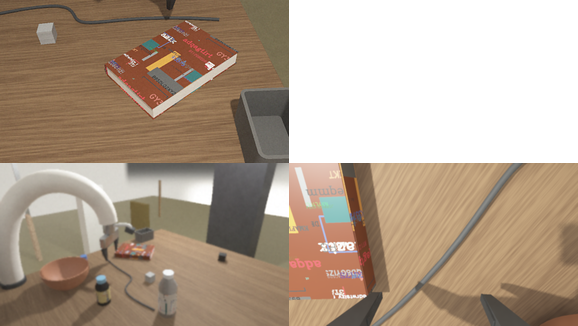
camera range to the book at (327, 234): 6 in
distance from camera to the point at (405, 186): 6 in
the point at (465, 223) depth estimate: 7 in
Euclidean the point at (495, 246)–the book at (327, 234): 7 in
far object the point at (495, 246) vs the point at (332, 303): the point at (332, 303)
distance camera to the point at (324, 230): 6 in
